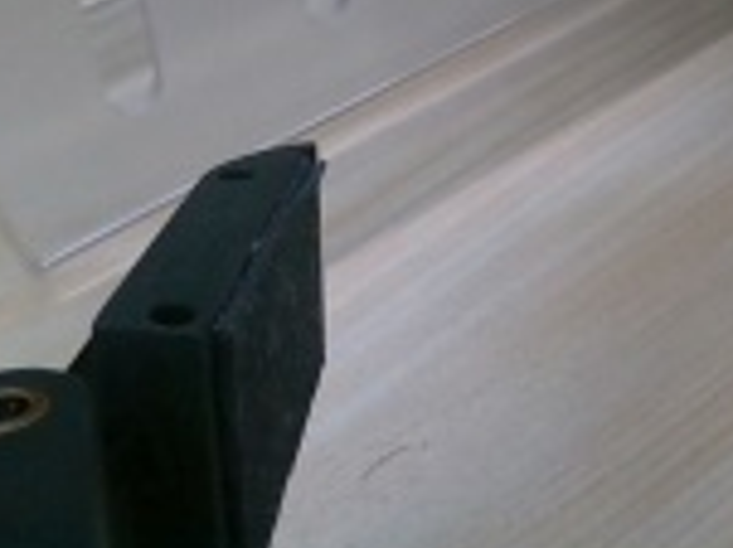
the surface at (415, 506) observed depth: 170 millimetres.
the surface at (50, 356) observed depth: 193 millimetres.
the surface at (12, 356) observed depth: 193 millimetres.
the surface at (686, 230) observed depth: 196 millimetres.
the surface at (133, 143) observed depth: 192 millimetres.
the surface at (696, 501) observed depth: 166 millimetres.
